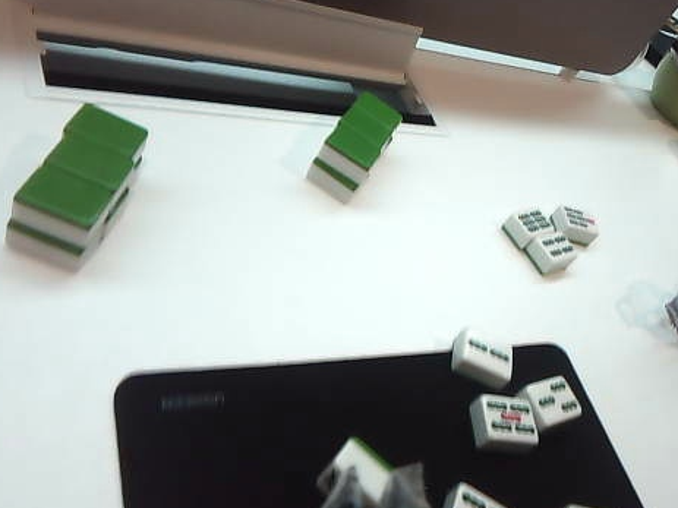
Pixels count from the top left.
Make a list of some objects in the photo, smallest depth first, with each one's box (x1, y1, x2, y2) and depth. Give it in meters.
1. green mahjong tile stack: [6, 104, 148, 268], 0.392 m
2. green mahjong tile stack: [308, 92, 401, 202], 0.556 m

